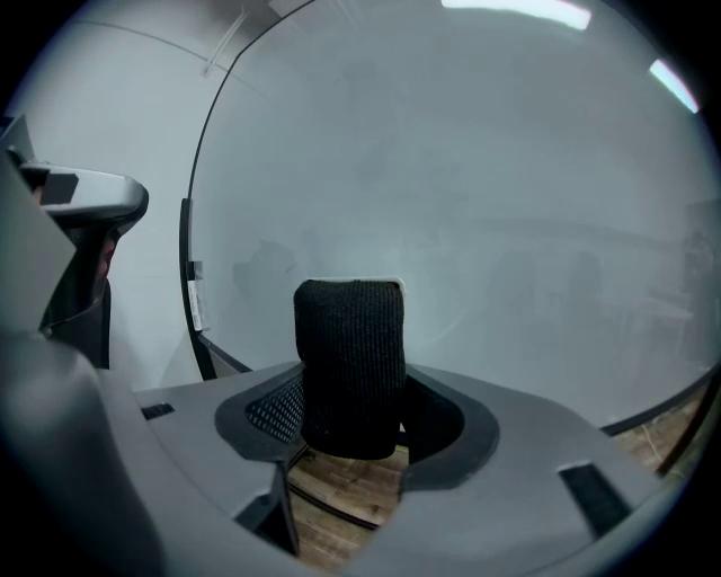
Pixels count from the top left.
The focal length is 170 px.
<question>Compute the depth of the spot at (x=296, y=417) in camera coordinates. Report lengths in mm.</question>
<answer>86</answer>
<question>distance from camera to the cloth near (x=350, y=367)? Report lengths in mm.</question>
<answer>87</answer>
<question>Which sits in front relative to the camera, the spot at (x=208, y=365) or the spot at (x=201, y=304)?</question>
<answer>spot at (x=201, y=304)</answer>
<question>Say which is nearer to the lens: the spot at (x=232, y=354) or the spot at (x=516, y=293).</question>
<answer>spot at (x=516, y=293)</answer>
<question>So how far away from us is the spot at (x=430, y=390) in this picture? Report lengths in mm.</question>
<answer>72</answer>
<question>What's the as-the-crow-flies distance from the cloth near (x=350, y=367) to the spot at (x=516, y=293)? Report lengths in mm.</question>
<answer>113</answer>
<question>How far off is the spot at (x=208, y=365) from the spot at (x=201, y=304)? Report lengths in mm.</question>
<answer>209</answer>
